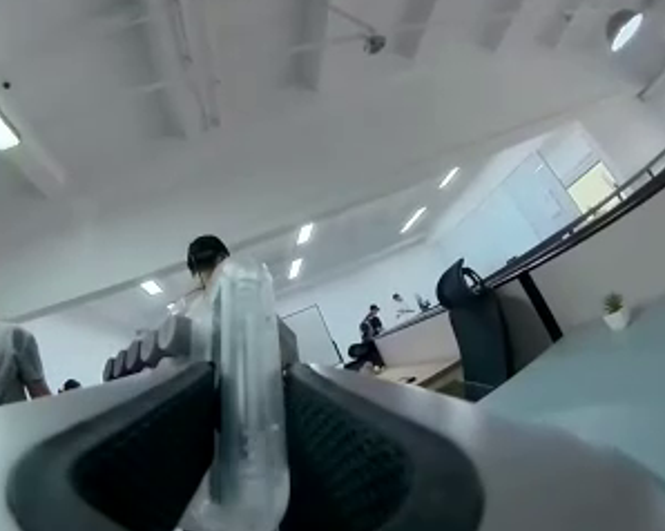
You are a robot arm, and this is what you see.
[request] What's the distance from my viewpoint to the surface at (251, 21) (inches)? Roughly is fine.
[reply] 86 inches.
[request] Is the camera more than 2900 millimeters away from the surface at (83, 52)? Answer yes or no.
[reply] No.
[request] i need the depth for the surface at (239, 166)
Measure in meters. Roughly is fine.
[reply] 2.80 meters.
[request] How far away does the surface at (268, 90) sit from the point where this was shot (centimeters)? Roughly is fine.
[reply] 303 centimeters.
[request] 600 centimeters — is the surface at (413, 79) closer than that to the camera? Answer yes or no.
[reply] Yes.
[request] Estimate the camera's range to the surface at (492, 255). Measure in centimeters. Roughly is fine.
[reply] 588 centimeters.
